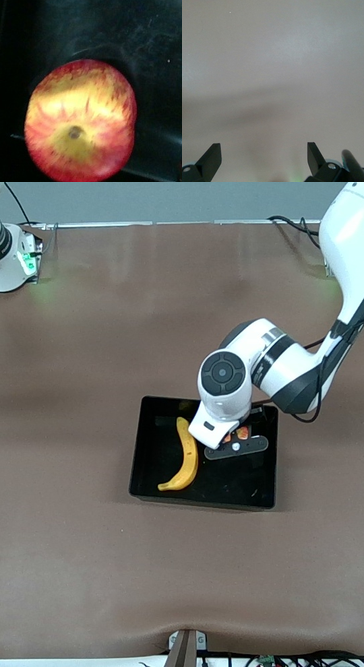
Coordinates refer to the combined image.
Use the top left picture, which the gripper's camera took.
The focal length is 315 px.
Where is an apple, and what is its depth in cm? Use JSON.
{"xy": [80, 121], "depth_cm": 16.8}
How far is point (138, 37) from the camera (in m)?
0.221
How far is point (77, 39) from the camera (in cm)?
22.8
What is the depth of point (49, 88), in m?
0.178
